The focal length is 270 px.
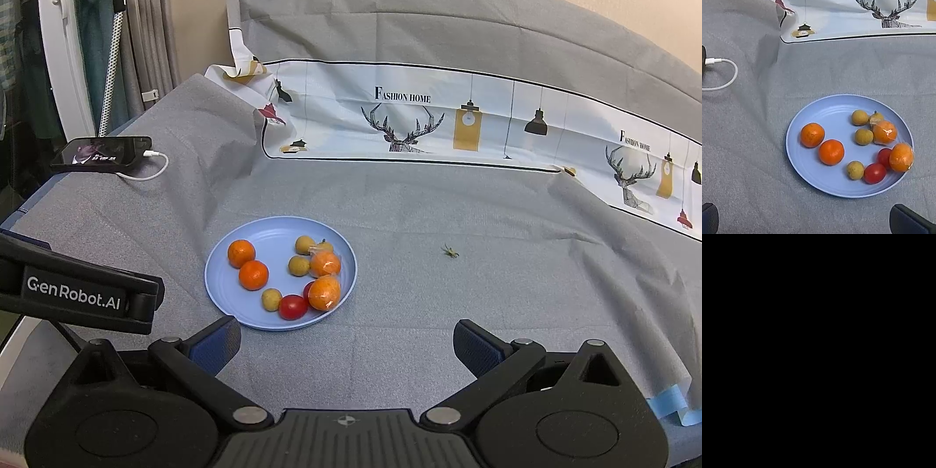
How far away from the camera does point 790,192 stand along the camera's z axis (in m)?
0.350

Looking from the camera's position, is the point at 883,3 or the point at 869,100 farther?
the point at 883,3

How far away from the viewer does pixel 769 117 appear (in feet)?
1.457

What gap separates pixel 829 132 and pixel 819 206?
5.08 inches

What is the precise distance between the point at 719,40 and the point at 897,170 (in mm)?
338

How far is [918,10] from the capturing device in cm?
67.9

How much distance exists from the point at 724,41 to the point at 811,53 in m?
0.238

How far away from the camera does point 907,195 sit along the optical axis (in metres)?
0.360

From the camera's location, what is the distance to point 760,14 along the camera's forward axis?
0.488m

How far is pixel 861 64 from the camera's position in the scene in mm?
562

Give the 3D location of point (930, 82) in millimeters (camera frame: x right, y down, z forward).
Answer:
(235, -76, 520)

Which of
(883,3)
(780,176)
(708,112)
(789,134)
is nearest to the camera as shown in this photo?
(708,112)

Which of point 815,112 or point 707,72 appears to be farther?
point 815,112

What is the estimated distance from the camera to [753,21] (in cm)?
47.5

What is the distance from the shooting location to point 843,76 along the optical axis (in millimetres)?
535

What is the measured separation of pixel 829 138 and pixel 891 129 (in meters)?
0.100

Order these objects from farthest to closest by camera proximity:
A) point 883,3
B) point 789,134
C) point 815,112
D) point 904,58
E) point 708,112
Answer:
point 883,3
point 904,58
point 815,112
point 789,134
point 708,112

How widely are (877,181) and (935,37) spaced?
448 millimetres

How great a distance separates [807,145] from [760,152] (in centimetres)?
7.4

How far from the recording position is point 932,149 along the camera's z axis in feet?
1.356

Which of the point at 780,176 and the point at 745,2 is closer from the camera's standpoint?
the point at 780,176

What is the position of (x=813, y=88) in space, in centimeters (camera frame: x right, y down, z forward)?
(-1.0, -5.5, 51.0)

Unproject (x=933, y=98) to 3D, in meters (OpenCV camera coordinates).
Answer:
(0.230, -0.042, 0.494)
